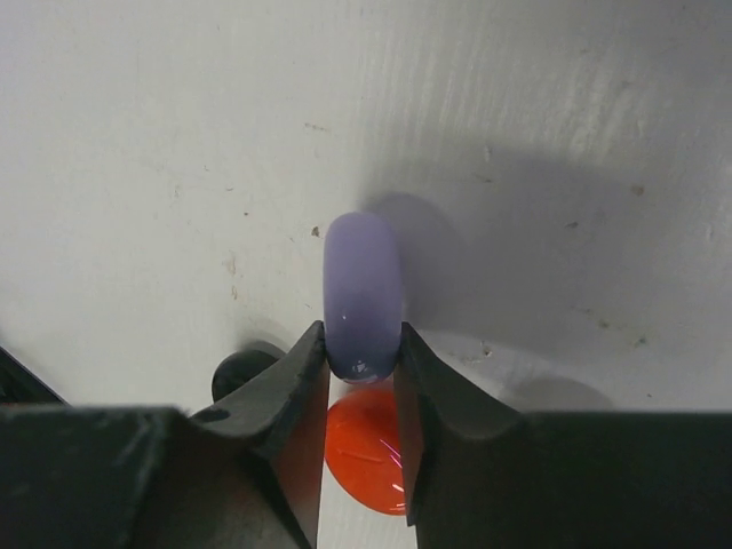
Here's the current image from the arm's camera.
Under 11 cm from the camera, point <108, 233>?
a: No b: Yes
a
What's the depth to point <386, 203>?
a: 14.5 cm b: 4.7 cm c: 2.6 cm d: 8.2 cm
a
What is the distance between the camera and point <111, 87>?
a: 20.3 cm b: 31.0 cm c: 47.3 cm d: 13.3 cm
a
